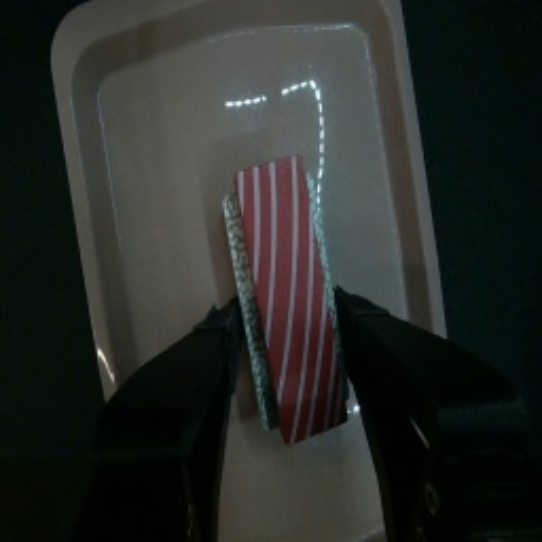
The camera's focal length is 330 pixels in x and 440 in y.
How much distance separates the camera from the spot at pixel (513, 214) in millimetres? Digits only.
169
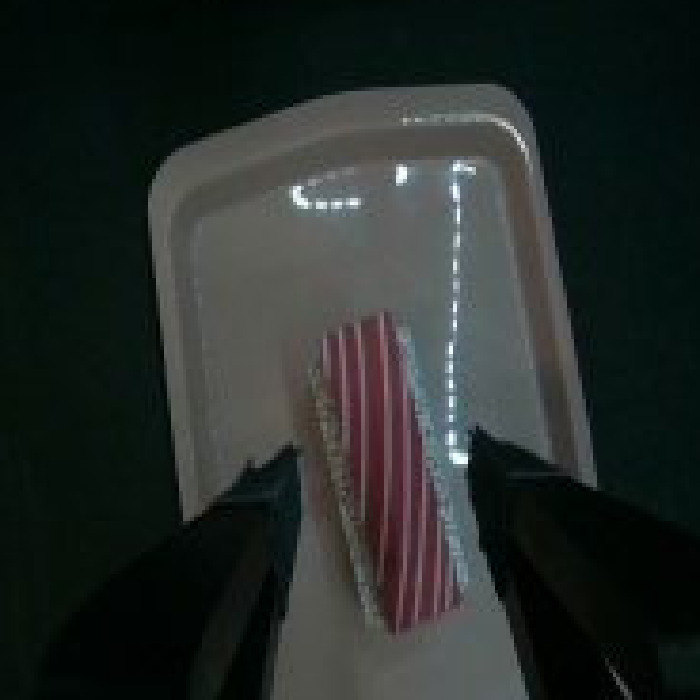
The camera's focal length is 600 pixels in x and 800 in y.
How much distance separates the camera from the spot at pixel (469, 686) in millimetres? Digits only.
216
